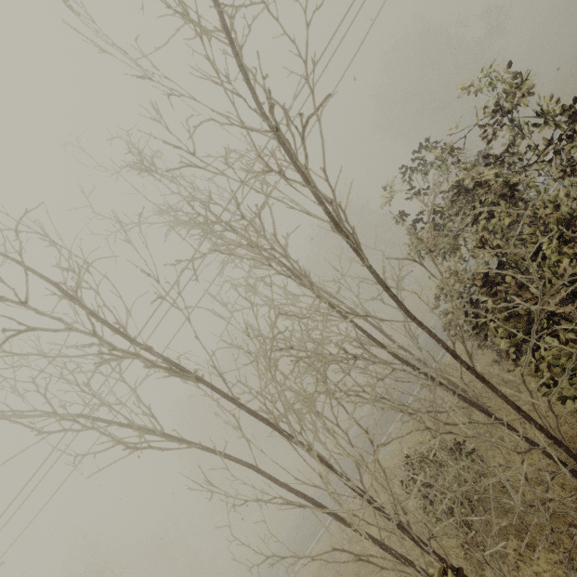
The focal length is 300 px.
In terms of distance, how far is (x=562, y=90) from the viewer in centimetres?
2683

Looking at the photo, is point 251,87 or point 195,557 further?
point 195,557

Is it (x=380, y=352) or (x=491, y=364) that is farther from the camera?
(x=380, y=352)

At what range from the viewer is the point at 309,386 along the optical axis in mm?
31131

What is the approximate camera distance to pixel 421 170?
7.30 meters

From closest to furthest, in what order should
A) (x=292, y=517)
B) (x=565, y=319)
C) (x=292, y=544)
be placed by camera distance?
(x=565, y=319) < (x=292, y=544) < (x=292, y=517)

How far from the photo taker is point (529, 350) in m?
3.95

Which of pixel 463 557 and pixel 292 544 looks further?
pixel 292 544

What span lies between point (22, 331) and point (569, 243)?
739 centimetres

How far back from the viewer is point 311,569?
41.4ft

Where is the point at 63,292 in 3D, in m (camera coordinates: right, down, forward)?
(-3.51, 0.06, 4.60)

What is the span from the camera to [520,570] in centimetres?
526

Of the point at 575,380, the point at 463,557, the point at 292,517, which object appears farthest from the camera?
the point at 292,517

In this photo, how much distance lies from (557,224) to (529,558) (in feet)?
19.9

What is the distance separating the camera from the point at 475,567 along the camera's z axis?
6.48 m
